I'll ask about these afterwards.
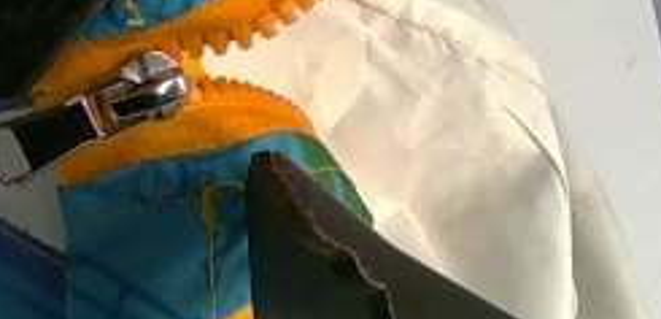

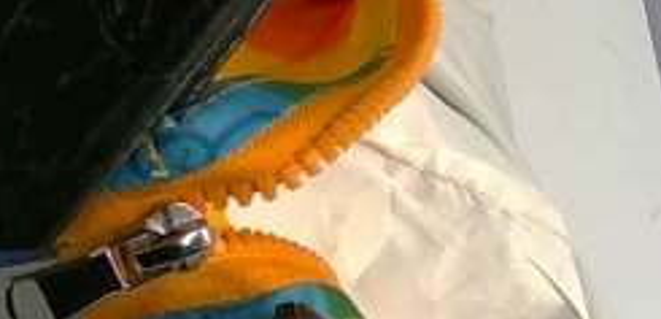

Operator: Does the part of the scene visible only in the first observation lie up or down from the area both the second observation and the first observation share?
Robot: Down.
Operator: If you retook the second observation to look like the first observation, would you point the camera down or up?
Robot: Down.
